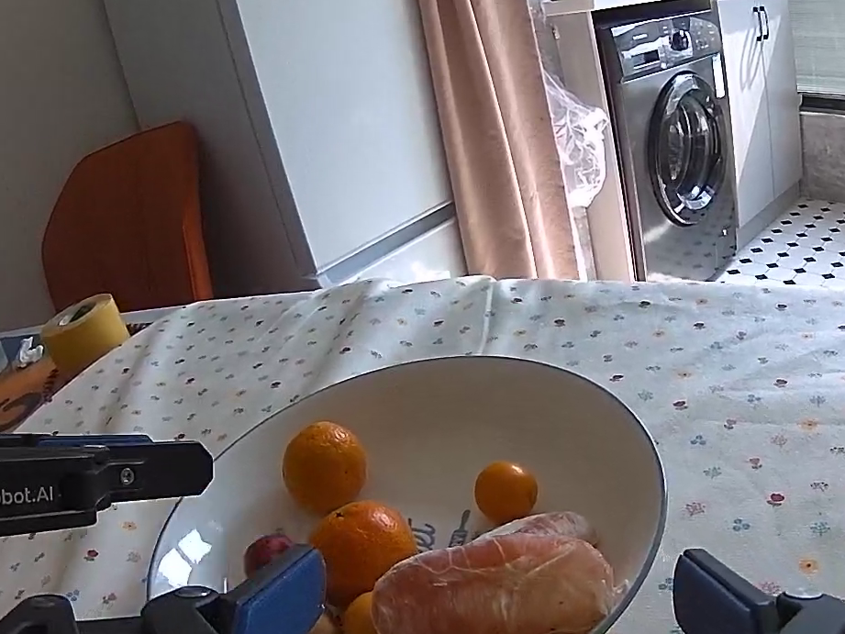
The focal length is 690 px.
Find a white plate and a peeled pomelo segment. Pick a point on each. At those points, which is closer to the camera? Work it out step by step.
White plate: pixel (432, 421), depth ≈ 33.0 cm
Peeled pomelo segment: pixel (519, 587), depth ≈ 19.8 cm
Comparison: 19.8 < 33.0
Closer to the camera: peeled pomelo segment
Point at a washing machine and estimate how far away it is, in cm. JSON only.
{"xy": [661, 65], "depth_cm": 159.3}
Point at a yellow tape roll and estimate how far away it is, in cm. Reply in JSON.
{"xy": [86, 330], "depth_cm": 52.9}
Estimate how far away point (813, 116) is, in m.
2.323
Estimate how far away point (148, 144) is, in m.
1.090
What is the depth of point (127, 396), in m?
0.453
